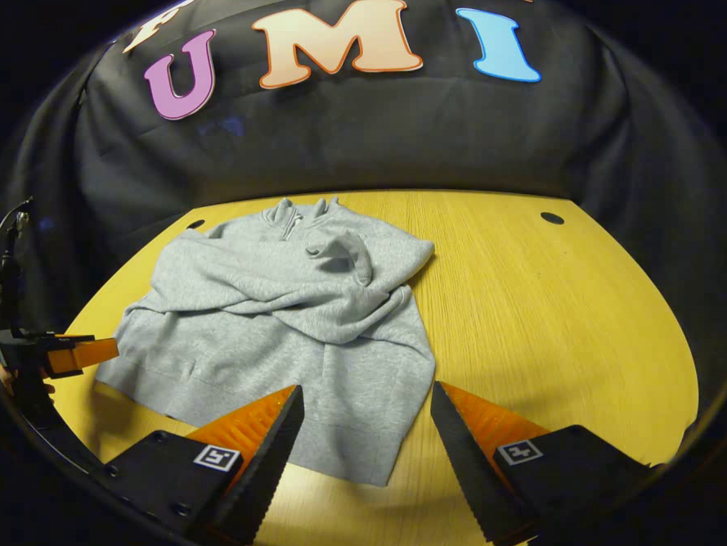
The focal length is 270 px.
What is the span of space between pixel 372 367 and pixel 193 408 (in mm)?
183

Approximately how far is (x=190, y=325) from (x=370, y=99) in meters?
0.59

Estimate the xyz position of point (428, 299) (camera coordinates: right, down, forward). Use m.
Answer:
(0.076, 0.035, 0.299)

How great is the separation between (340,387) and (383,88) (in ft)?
2.02

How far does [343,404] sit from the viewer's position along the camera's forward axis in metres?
0.19

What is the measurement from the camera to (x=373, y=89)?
43.9 cm

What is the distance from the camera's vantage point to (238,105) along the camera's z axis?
45.3 cm

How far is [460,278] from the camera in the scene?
324mm

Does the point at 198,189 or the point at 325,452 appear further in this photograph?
the point at 198,189

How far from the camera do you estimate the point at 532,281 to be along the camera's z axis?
304 millimetres

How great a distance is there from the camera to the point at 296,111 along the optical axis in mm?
481

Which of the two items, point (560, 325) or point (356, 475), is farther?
point (560, 325)

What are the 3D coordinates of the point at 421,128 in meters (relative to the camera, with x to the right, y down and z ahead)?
(0.128, -0.362, 0.490)

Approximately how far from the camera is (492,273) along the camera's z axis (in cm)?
32.6

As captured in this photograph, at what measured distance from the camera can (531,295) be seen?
28.2 centimetres

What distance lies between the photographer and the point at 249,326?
0.851ft

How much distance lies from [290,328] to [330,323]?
0.05 m

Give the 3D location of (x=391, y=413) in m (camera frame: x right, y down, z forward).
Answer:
(0.022, 0.127, 0.181)

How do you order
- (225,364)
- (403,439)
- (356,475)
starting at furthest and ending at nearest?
(225,364)
(403,439)
(356,475)

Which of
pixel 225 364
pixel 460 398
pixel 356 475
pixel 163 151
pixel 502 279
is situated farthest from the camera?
pixel 163 151

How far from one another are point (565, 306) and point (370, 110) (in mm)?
556

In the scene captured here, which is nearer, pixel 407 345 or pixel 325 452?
pixel 325 452

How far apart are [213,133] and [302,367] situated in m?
0.66
